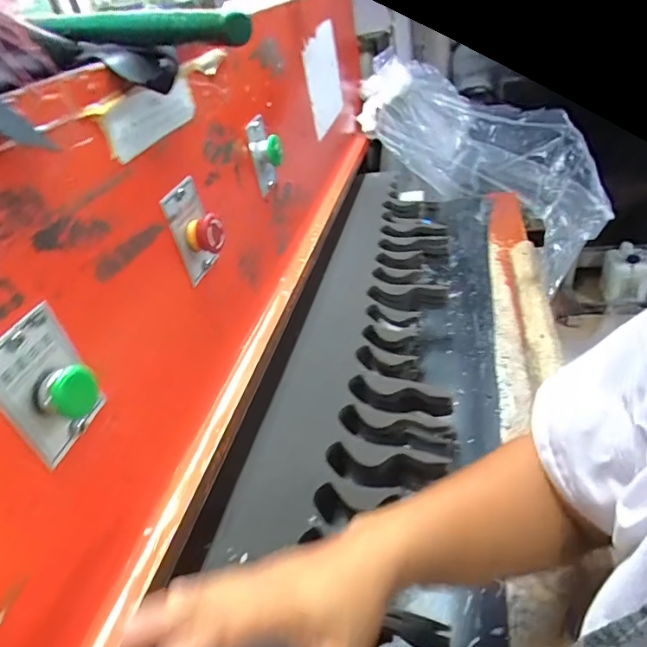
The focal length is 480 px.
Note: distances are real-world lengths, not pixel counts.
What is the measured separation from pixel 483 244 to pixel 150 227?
0.759 meters

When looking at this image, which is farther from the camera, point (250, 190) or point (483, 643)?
point (250, 190)

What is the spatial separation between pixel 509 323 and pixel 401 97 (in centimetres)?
64.9

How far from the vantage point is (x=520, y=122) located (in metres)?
1.226

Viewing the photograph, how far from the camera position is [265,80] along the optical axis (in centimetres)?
61.1

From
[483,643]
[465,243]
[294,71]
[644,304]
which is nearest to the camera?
[483,643]

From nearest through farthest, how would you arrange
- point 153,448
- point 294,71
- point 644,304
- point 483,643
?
point 483,643
point 153,448
point 294,71
point 644,304

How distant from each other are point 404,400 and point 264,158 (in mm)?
354

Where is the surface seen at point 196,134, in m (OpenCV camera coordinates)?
(-0.124, -0.185, 0.470)

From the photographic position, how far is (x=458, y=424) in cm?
63.9

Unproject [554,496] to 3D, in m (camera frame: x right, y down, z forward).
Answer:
(0.179, 0.134, 0.372)

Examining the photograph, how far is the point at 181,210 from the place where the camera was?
0.449m

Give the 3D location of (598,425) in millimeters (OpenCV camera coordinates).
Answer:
(176, 66, 307)

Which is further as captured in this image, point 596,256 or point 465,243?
point 596,256

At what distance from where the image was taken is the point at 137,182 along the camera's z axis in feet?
1.267

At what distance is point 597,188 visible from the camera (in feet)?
3.923

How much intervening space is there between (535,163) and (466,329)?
65.8 centimetres

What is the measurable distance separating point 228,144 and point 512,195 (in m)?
0.858

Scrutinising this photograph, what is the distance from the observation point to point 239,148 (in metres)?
0.559

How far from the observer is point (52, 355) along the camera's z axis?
1.014ft

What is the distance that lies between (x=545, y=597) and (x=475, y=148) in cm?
108.0

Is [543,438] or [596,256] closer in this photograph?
[543,438]

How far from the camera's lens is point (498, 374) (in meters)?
0.693
